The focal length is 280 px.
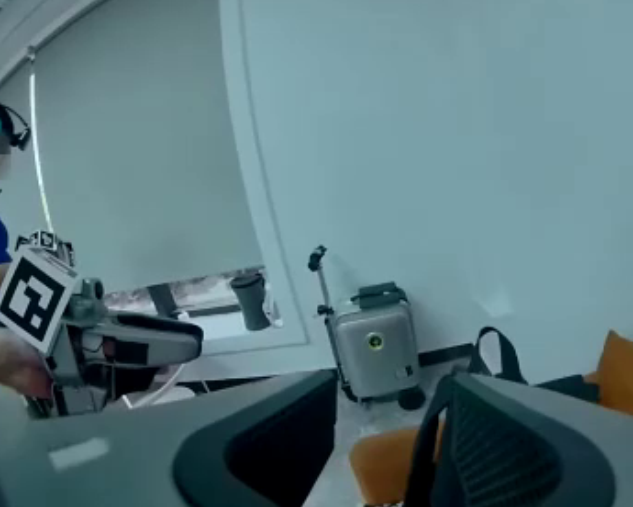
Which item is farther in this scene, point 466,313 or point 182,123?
point 182,123

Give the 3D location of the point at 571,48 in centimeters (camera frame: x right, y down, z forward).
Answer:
(58.2, -51.9, 38.8)

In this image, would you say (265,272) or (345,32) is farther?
(265,272)

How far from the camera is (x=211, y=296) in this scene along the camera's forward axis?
6.555 feet

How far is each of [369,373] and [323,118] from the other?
1143 millimetres

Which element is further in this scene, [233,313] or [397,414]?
[233,313]

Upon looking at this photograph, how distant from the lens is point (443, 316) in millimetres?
1323

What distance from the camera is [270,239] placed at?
4.535 feet

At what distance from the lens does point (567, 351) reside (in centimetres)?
63.4

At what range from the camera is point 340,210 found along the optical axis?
1.277 meters

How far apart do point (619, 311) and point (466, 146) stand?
942 mm

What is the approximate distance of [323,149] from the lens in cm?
121.9

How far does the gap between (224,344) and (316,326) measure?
56.8 cm

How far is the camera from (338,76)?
1.121 metres

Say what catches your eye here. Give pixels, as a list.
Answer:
- backpack (564,384)

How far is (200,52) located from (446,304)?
1.897 metres

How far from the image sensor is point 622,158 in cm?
33.6

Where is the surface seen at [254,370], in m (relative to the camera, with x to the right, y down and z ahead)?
(-0.389, 0.681, 1.627)
